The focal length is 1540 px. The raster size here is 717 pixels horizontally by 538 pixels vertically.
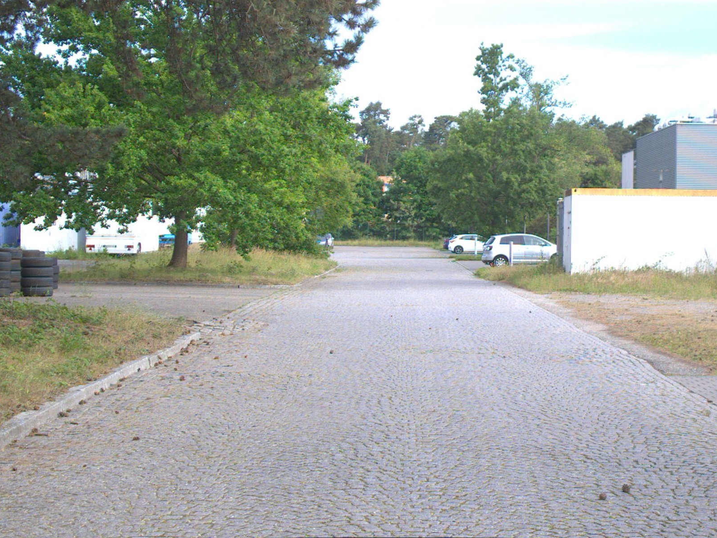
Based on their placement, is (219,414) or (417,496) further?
(219,414)

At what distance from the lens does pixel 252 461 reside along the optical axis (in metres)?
10.5

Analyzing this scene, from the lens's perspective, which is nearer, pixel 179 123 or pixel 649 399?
pixel 649 399

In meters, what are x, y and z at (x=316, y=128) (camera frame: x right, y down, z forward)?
(-1.22, -4.08, 44.91)

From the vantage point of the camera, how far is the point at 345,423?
12391mm

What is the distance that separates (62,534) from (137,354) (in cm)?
967

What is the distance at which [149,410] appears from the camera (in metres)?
13.6

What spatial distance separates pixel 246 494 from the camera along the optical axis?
360 inches

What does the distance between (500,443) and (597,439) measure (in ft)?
2.67

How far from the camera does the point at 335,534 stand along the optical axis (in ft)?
26.2

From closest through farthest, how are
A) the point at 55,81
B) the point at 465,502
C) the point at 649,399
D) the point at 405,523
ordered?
the point at 405,523 → the point at 465,502 → the point at 649,399 → the point at 55,81

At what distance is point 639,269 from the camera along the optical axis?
4364cm

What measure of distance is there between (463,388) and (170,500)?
676 cm

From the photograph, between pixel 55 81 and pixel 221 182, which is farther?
pixel 55 81

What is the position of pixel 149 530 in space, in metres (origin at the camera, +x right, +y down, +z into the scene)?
(-1.09, 1.35, 8.05)

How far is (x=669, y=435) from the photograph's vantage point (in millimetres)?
11994

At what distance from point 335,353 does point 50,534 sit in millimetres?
11776

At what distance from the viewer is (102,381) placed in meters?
15.0

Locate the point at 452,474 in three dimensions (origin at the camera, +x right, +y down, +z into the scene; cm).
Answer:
(61, 134, 1007)

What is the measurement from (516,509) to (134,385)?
7737mm

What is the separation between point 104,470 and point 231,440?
1468 mm

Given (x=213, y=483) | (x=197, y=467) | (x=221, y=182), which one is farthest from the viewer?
(x=221, y=182)

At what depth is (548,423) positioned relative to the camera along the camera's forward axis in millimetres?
12625
